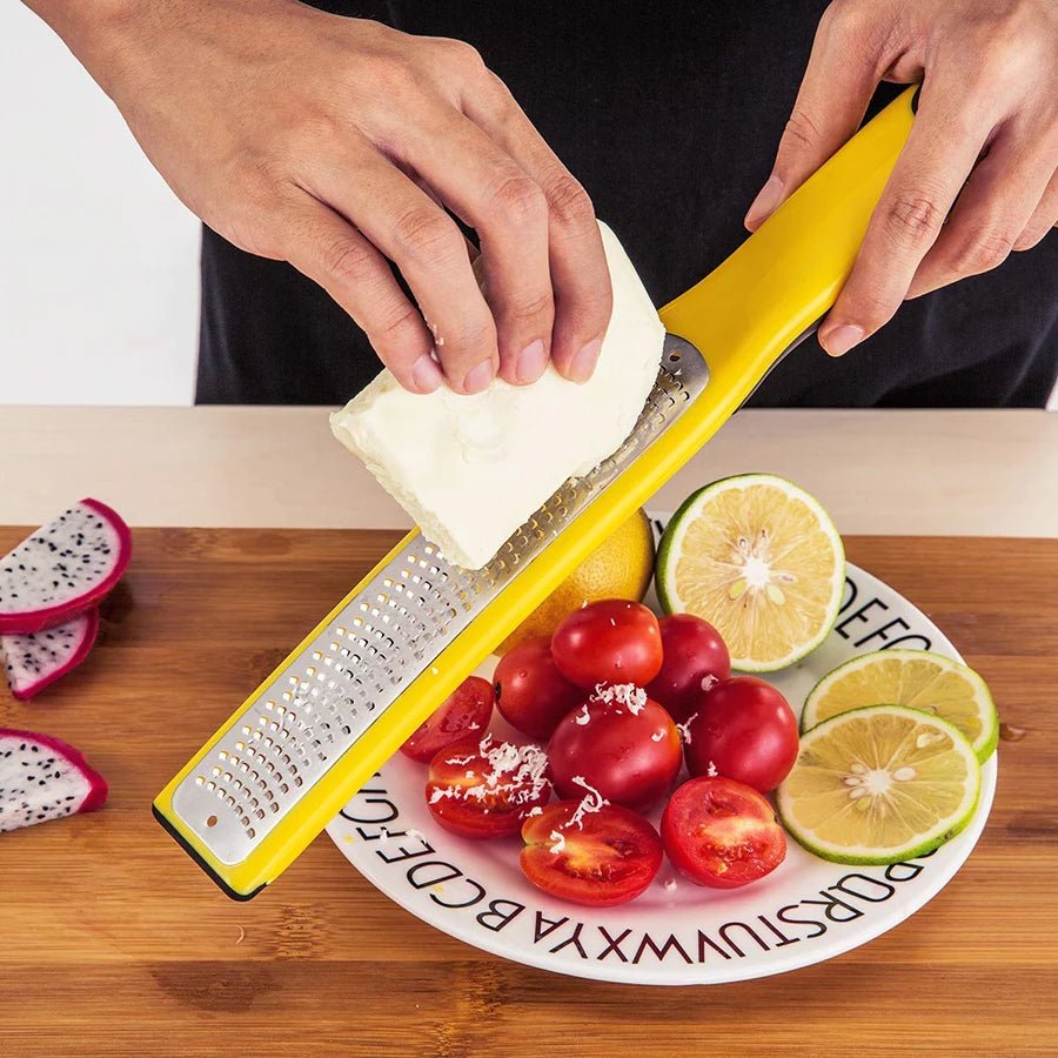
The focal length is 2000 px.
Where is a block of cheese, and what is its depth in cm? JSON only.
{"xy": [504, 433], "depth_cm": 52.4}
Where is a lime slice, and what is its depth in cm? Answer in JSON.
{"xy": [881, 785], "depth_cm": 58.2}
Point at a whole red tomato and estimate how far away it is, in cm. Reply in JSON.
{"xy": [616, 749], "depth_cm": 57.3}
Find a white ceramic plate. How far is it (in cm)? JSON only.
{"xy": [675, 908], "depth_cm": 56.1}
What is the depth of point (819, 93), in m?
0.60
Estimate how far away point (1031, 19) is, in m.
0.56
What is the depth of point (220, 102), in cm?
52.3
